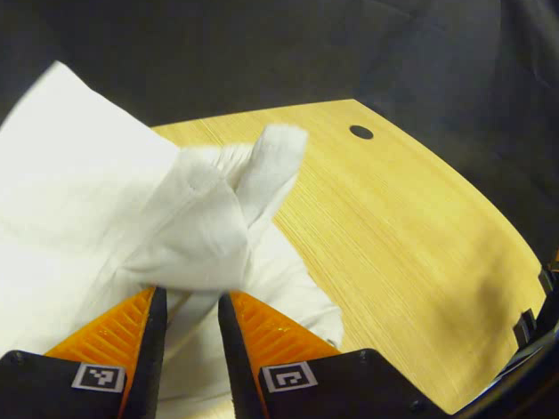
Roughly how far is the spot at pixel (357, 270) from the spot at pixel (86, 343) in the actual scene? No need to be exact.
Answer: Somewhere around 33 centimeters.
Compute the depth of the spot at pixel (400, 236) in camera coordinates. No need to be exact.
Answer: The camera is 42 centimeters from the spot at pixel (400, 236).
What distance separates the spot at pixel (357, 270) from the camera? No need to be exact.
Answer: Roughly 36 centimeters.
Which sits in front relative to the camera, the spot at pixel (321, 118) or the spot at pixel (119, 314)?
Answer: That would be the spot at pixel (119, 314).
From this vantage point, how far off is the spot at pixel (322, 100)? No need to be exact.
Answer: That's 60 centimeters.
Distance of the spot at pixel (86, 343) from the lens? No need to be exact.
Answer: 8 centimeters from the camera.
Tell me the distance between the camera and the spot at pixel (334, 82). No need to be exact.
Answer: Around 57 centimeters.
